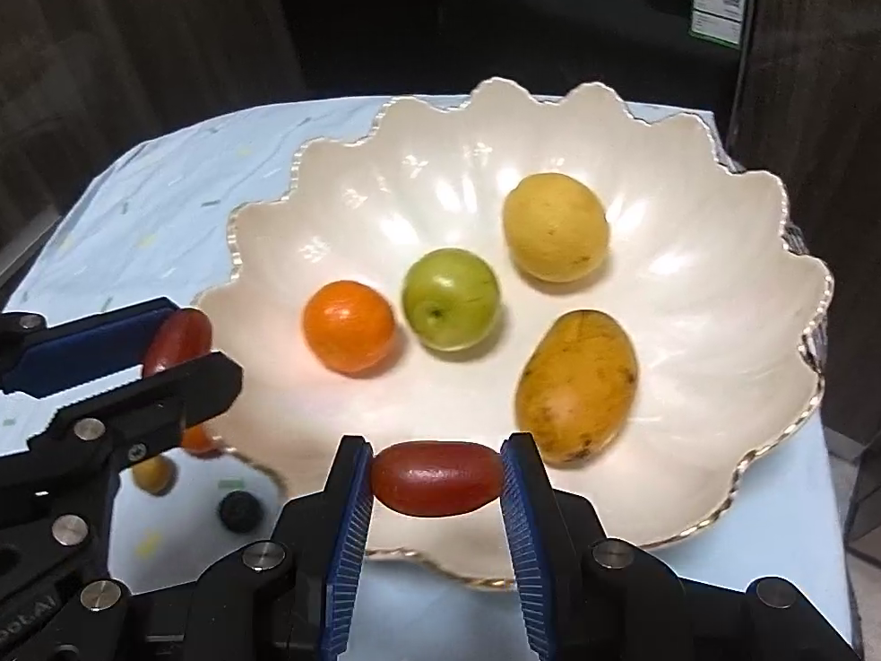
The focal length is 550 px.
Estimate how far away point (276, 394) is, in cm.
24.4
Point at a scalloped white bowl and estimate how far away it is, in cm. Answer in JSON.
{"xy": [718, 308], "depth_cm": 24.7}
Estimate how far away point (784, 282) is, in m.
0.211
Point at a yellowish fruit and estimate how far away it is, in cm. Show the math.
Location: (553, 220)
Opposite edges: (556, 172), (556, 282)
Span in pixels = 282 - 172 = 110 px
Actual span ≈ 5.5 cm
Distance from the camera = focal length × actual span / span in pixels = 550 × 5.5 / 110 = 27.5 cm
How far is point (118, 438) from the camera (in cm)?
10.4
